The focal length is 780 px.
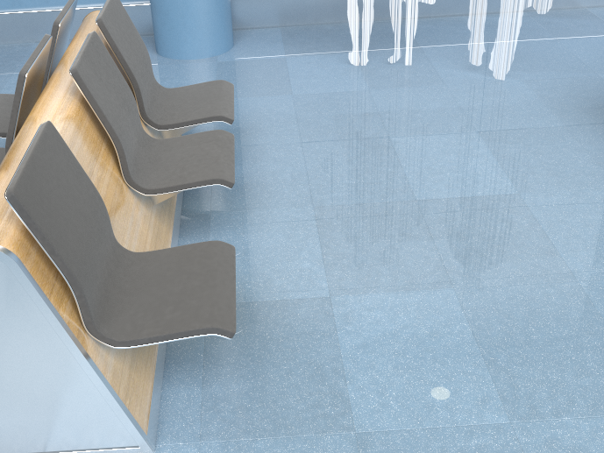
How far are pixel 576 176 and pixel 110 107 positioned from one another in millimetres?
2284

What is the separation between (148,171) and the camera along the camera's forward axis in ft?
10.6

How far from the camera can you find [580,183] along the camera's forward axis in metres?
3.84

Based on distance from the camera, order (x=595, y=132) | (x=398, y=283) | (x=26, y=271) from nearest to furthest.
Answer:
(x=26, y=271), (x=398, y=283), (x=595, y=132)

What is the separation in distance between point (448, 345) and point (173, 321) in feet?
3.43

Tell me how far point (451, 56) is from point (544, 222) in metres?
2.30

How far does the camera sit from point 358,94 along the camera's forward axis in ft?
16.3

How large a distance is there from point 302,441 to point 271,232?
50.5 inches

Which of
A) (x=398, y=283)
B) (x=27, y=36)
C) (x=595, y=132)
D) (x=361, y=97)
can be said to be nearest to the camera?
(x=398, y=283)

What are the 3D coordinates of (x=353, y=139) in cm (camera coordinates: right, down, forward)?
(29, -48, 436)

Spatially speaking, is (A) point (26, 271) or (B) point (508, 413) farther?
(B) point (508, 413)

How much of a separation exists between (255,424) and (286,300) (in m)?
0.68

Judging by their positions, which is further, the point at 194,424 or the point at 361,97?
the point at 361,97

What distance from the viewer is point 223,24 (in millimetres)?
5677

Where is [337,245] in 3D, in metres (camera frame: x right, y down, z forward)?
(0.16, 0.08, 3.41)

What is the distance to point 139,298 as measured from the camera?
2.45 meters

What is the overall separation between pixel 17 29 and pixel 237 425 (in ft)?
15.5

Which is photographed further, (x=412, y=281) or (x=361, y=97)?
(x=361, y=97)

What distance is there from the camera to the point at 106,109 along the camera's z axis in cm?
297

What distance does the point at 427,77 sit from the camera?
17.0 ft

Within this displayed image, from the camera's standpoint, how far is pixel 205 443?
2.42 m

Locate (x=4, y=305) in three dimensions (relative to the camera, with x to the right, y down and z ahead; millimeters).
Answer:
(-808, 214, 2076)

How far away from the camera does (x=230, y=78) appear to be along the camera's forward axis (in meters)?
5.29
